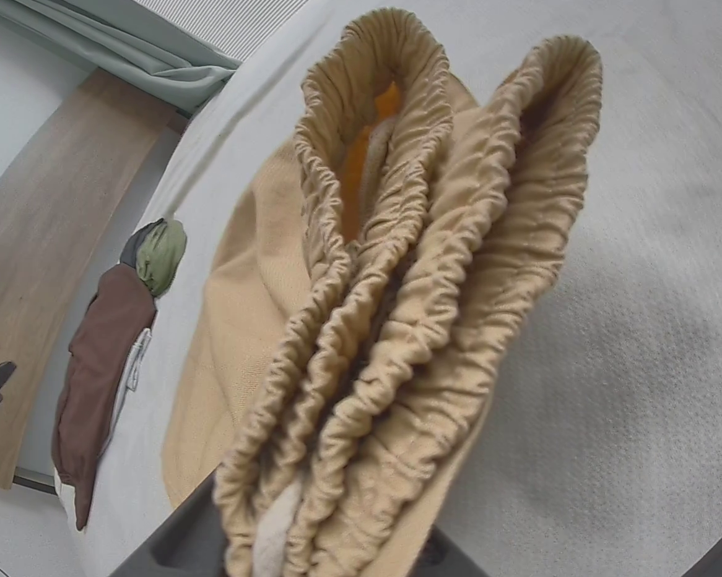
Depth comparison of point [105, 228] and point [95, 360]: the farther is point [105, 228].
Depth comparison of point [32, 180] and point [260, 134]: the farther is point [32, 180].
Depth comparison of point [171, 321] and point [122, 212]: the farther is point [122, 212].
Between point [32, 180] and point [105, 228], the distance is twelve inches.
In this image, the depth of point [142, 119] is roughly thirty-nine inches.
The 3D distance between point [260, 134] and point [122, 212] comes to thirty-two inches.
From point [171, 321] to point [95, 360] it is seven inches.
